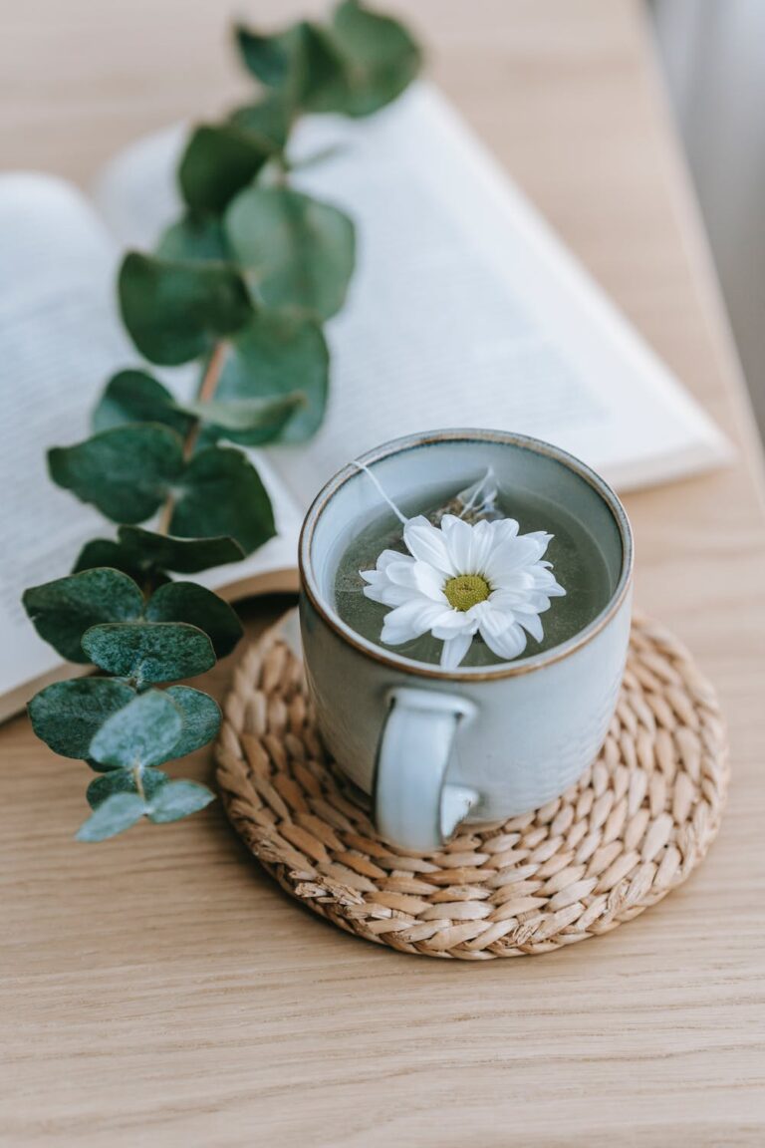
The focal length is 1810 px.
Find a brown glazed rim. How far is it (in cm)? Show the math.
Position in the image: (466, 672)
Edge pixels: (298, 554), (631, 557)
Apparent size = √((631 - 298)² + (557 - 554)²) = 333 px
True size ≈ 8.2 cm
Distance from the camera = focal length × true size / apparent size = 1810 × 8.2 / 333 = 44.6 cm
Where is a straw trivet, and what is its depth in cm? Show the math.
Position in the image: (495, 860)
Edge pixels: (231, 818), (719, 815)
Apparent size = √((719 - 231)² + (818 - 815)²) = 488 px
True size ≈ 13.4 cm
Distance from the camera = focal length × true size / apparent size = 1810 × 13.4 / 488 = 49.7 cm
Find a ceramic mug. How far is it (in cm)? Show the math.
Position in the image: (461, 710)
Edge pixels: (437, 847), (468, 430)
Apparent size = √((468 - 437)² + (847 - 430)²) = 418 px
True size ≈ 10.3 cm
Distance from the camera = focal length × true size / apparent size = 1810 × 10.3 / 418 = 44.6 cm
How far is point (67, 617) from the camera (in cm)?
50.4
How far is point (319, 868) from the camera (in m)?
0.486
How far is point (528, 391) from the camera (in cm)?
63.3
